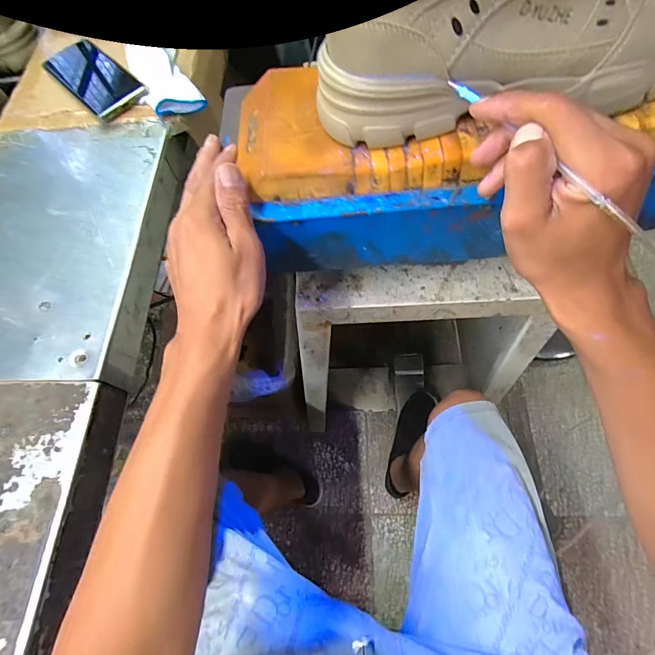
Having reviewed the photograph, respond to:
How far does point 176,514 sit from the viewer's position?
0.802ft

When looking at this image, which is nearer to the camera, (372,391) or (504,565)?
(504,565)

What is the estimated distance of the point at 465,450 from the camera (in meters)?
0.473

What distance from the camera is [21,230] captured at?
16.79 inches

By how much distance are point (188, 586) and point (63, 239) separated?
367 mm

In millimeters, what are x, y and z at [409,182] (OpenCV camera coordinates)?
(62, -110, 294)

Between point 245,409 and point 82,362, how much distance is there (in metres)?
0.718

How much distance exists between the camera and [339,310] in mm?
417

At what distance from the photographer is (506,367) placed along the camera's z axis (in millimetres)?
589

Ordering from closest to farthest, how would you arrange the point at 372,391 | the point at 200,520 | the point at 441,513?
1. the point at 200,520
2. the point at 441,513
3. the point at 372,391

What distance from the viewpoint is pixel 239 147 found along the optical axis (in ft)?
1.059

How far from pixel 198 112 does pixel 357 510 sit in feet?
2.875

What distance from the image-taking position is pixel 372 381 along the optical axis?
103.8cm

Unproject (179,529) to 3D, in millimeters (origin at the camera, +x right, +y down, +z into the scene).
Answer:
(-94, 127, 244)

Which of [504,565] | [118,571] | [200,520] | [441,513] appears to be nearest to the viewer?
[118,571]

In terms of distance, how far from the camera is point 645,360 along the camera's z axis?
0.774 ft

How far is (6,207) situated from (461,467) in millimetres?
614

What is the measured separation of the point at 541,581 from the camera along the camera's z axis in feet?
1.286

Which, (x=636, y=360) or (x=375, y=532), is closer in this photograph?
(x=636, y=360)

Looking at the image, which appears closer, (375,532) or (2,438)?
(2,438)

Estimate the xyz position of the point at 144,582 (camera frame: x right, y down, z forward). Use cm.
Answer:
(-10.8, 15.0, 22.9)

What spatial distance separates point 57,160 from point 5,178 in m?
0.065

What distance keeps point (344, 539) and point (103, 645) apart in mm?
787
